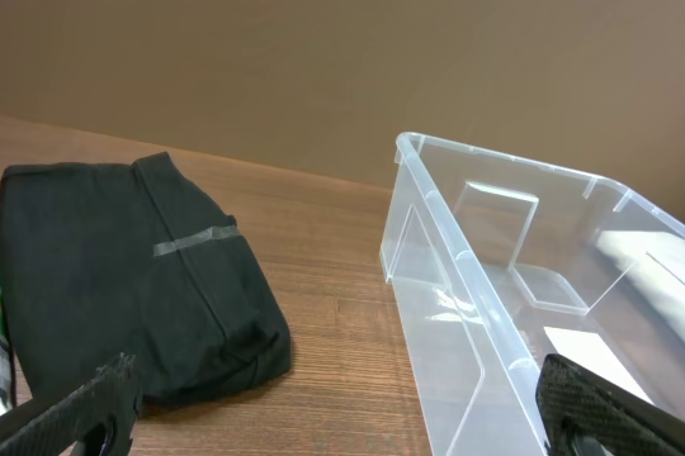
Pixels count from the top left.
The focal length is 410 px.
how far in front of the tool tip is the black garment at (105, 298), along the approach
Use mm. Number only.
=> 153
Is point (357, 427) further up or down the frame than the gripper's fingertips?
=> down
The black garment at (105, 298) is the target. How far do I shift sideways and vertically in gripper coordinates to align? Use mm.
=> left by 157, down by 89
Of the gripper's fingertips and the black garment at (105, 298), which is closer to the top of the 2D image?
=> the black garment at (105, 298)
